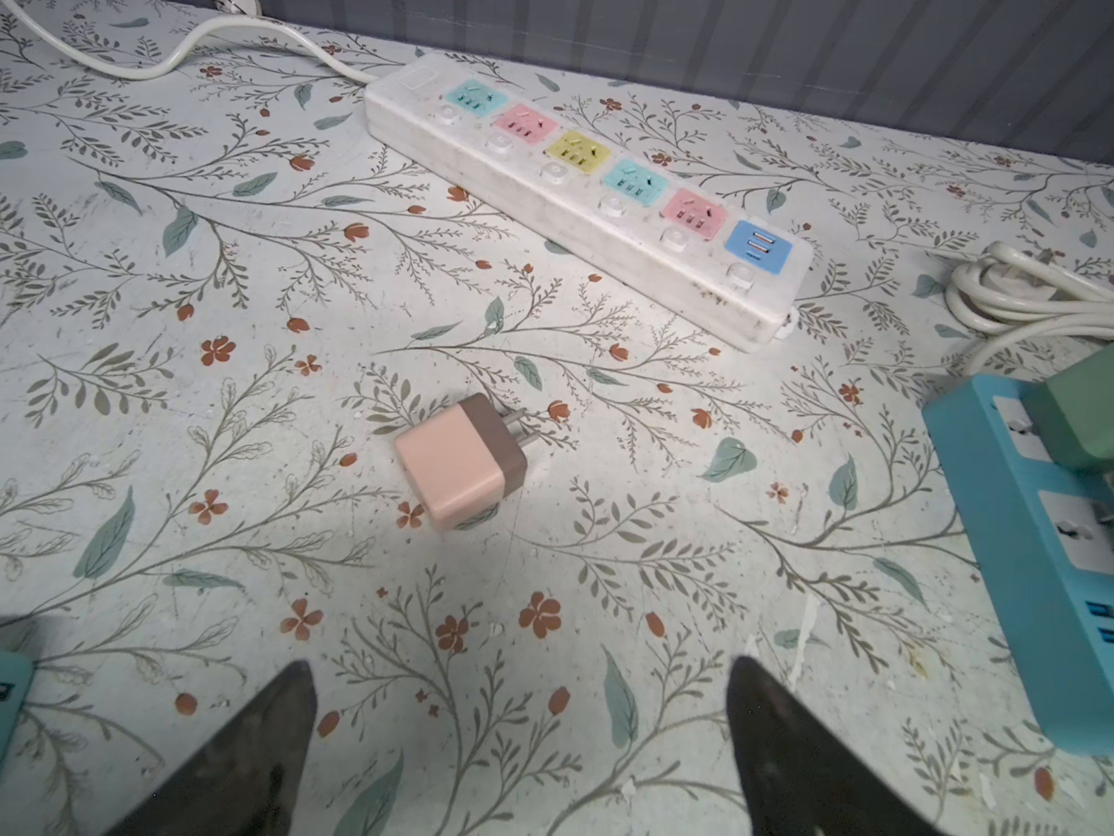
How long would a straight line from the white power strip at (702,256) to the green plug at (1073,407) be?
=> 18.0 centimeters.
the white power strip at (702,256), width
=> 7.3 centimeters.
What is the maximum extent of the white power strip at (702,256)?
=> 29.6 centimeters.
Camera-to-white power strip at (702,256) range?
=> 26.8 centimeters.
What's the depth of the blue power strip at (1064,607) in this frame?
=> 19.0 centimeters.
